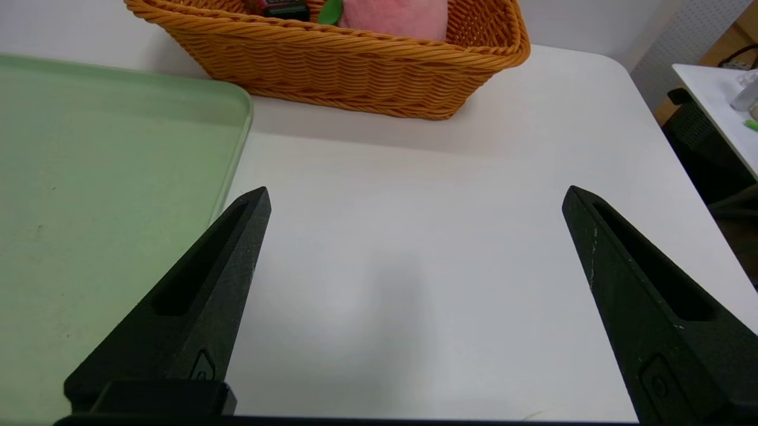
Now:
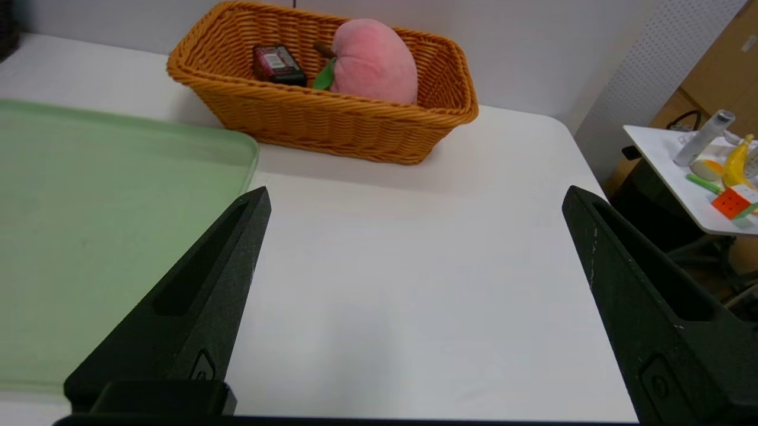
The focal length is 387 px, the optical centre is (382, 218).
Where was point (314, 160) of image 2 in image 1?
[322, 116]
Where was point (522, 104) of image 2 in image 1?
[571, 40]
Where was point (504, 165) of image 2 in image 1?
[551, 118]
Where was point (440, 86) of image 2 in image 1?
[475, 18]
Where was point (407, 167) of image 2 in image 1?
[435, 122]
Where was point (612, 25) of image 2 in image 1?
out of view
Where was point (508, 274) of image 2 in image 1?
[563, 259]
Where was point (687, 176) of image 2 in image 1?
[745, 122]
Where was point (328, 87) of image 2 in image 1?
[336, 22]
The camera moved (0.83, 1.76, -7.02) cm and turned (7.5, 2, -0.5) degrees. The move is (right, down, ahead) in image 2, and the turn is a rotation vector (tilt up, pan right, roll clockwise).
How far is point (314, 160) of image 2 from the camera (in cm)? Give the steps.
Match in image 1: (322, 116)
Lens distortion: small
With the camera's turn undone = (322, 116) rotated by (-7.5, -2, 0.5) degrees = (310, 168)
Parallax in y = 168 - 160 = 8 px, too small to triangulate
Depth by eye ≈ 42.8 cm
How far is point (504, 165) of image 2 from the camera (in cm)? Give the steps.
Match in image 1: (551, 118)
Lens distortion: small
With the camera's turn undone = (551, 118) rotated by (-7.5, -2, 0.5) degrees = (532, 173)
Parallax in x = 532 - 504 = 28 px
Pixels from centre = 532 - 382 = 150 px
Depth = (focal length * move right - pixels from centre * move ahead) / parallax = (387 * 0.83 - 150 * (-7.02)) / 28 = (321.21 - (-1053)) / 28 = 1374.21 / 28 = 49.1 cm
